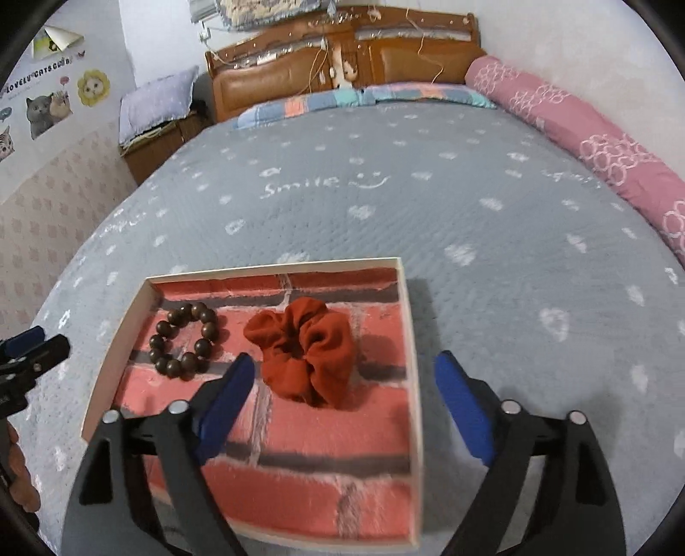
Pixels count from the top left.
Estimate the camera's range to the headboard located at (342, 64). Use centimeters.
116.0 centimeters from the camera.
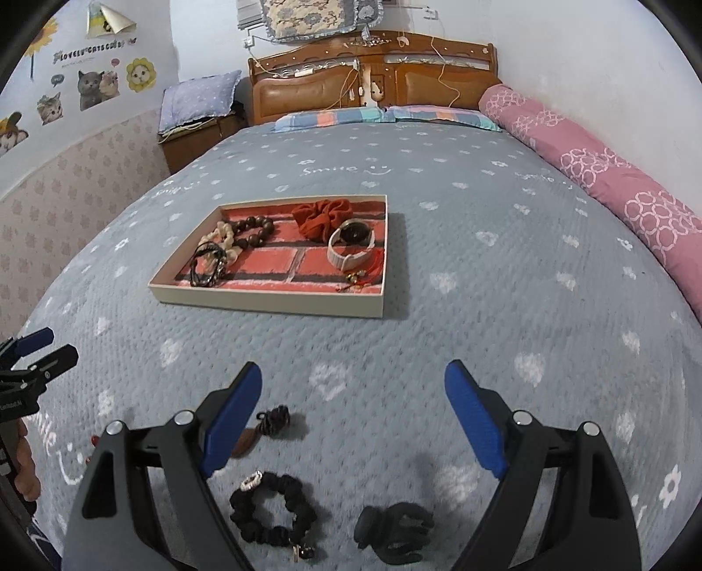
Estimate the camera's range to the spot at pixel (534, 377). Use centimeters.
20.7 centimeters from the camera.
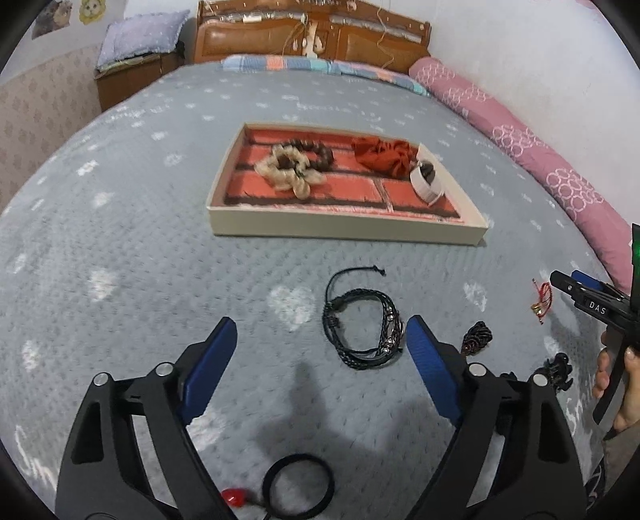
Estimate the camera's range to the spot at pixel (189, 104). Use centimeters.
52.8 centimeters from the camera.
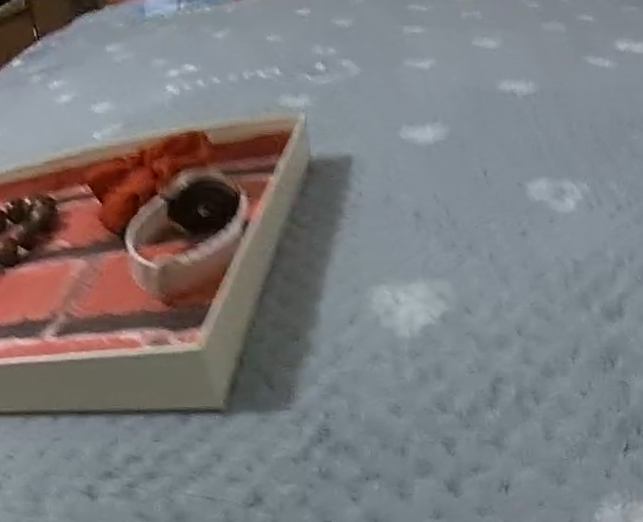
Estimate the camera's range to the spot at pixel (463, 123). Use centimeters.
45.0 centimeters from the camera.
